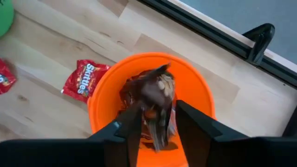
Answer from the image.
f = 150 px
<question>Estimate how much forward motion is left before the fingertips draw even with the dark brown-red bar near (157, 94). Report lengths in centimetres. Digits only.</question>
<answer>0.8</answer>
